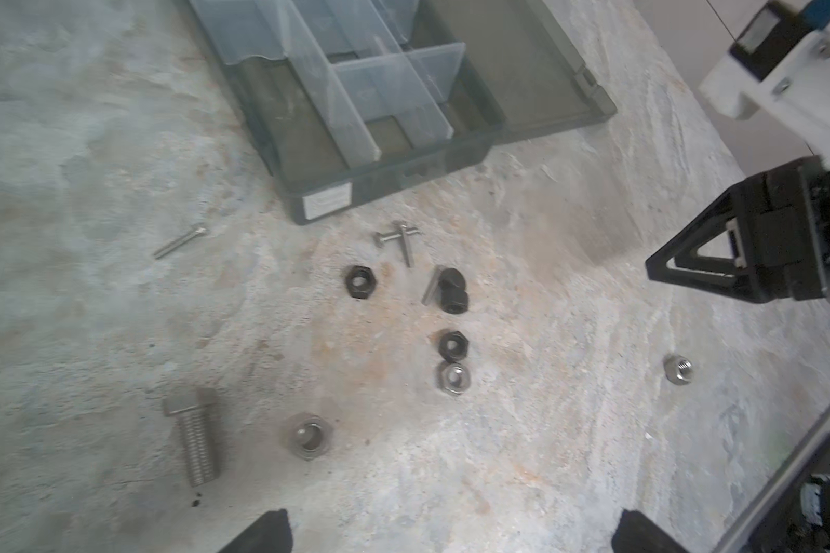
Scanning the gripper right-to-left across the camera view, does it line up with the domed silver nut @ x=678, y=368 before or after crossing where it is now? Before.
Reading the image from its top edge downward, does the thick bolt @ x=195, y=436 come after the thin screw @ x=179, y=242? Yes.
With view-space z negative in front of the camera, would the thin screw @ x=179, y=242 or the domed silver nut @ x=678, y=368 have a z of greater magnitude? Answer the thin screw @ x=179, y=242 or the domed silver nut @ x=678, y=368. The domed silver nut.
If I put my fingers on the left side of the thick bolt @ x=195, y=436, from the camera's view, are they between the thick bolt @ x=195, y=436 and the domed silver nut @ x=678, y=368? No.
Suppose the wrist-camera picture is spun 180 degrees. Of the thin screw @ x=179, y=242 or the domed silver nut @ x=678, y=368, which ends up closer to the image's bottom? The thin screw.
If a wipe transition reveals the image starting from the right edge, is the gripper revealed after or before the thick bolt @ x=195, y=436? Before.
